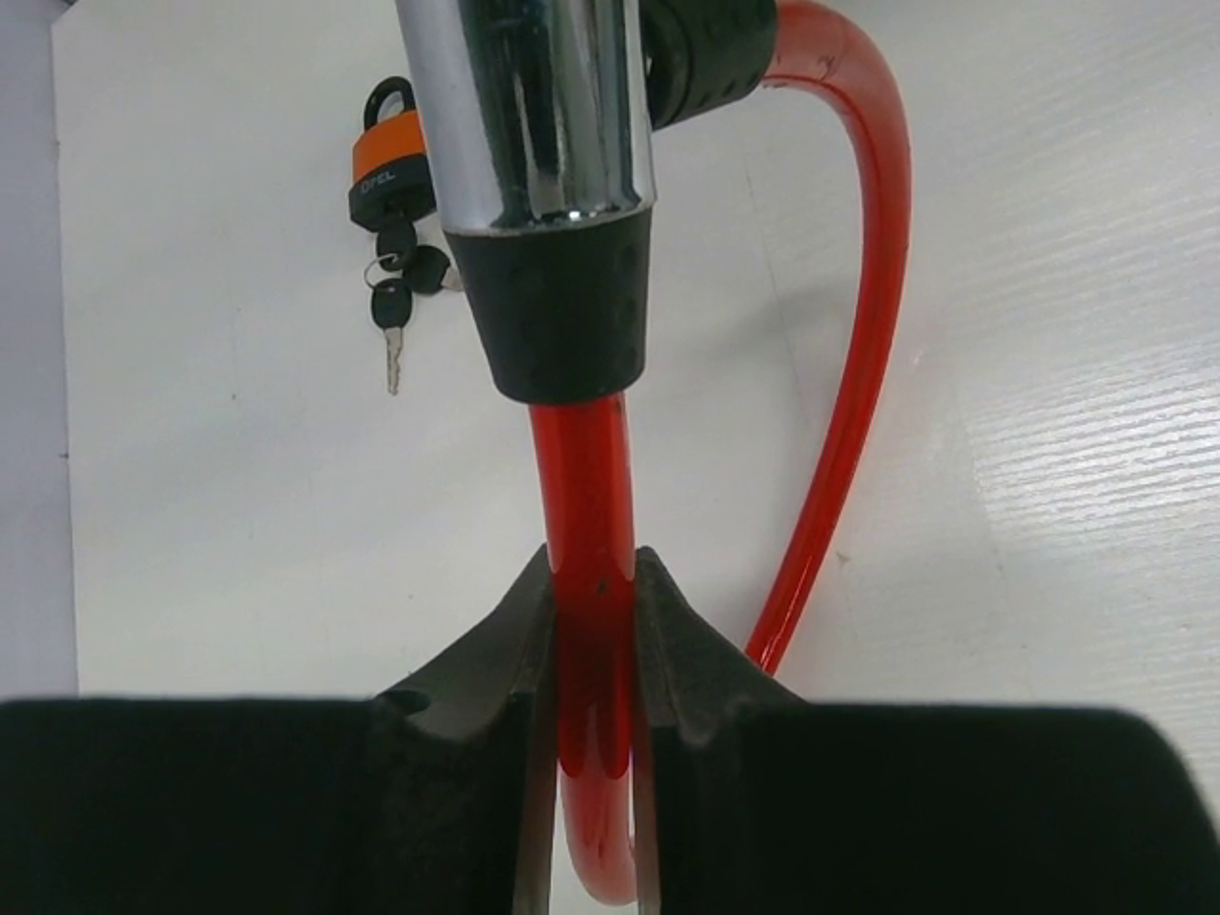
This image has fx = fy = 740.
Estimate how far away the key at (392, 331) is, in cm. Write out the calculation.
Physical size ≈ 5.4 cm
Edges: (392, 279), (392, 393)
Size in the image = 393 − 279 = 114 px
Depth = focal length × physical size / size in the image = 740 × 5.4 / 114 = 35.1 cm
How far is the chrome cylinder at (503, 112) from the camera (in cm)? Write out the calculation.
Physical size ≈ 2.3 cm
Edges: (421, 120), (645, 100)
Size in the image = √((645 − 421)² + (120 − 100)²) = 225 px
Depth = focal length × physical size / size in the image = 740 × 2.3 / 225 = 7.6 cm
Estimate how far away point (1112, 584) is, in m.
0.210
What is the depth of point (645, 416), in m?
0.285
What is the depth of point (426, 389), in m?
0.337
